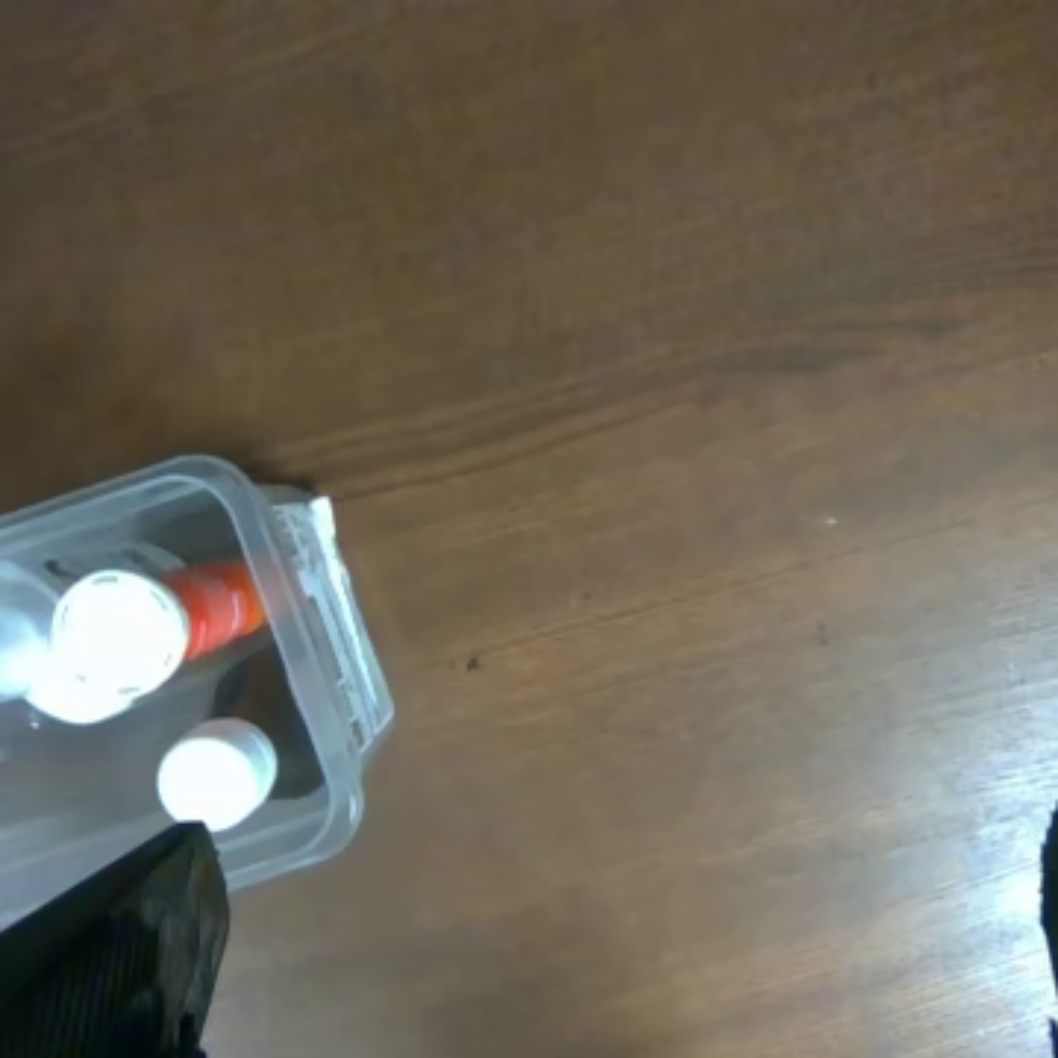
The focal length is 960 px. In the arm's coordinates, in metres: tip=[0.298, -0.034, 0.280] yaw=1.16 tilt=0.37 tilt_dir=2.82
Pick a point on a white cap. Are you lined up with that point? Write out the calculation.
White cap: at (221, 762)
Going straight down, the gripper lands at: (622, 570)
Error right in the picture ≈ -0.119 m
Error up in the picture ≈ -0.048 m
Picture right, in the arm's axes = (cos(yaw), sin(yaw)) = (cos(1.16), sin(1.16)) = (0.399, 0.917)
Picture up, in the arm's axes = (-sin(yaw), cos(yaw)) = (-0.917, 0.399)
Move = error right × picture right + error up × picture up = -0.119 × (0.399, 0.917) + (-0.048) × (-0.917, 0.399) = (-0.003, -0.128) m
New position = tip + move = (0.298, -0.034) + (-0.003, -0.128) = (0.295, -0.162) m
Length of the move = √((-0.003)² + (-0.128)²) = 0.128 m
Lined up (within 0.02 m)? 0.128 ≥ 0.02, so no
